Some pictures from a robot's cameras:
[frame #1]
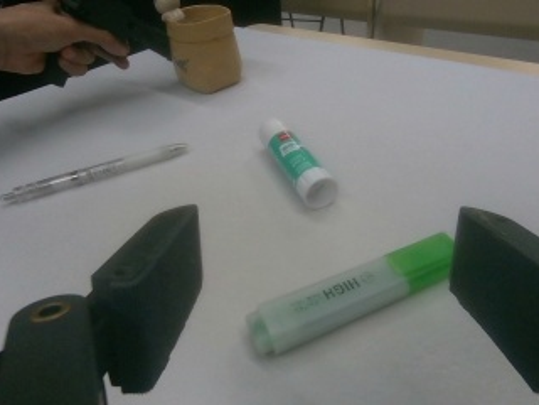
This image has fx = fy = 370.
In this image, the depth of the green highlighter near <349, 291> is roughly 0.18 meters.
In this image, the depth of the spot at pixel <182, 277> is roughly 0.08 meters.
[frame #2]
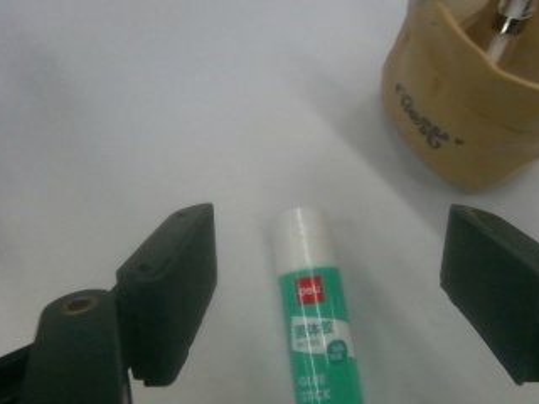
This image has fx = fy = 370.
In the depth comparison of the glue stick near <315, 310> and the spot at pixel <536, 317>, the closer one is the spot at pixel <536, 317>.
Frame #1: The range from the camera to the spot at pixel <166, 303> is 0.07 meters.
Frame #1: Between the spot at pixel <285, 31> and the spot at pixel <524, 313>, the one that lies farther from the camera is the spot at pixel <285, 31>.
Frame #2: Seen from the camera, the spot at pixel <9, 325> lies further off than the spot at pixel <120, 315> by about 0.11 meters.
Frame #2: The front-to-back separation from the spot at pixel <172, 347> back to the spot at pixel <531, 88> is 0.03 meters.
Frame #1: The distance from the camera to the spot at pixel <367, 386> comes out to 0.16 meters.
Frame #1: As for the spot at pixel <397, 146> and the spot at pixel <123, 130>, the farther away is the spot at pixel <123, 130>.
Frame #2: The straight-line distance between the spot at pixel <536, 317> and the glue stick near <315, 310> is 0.08 meters.
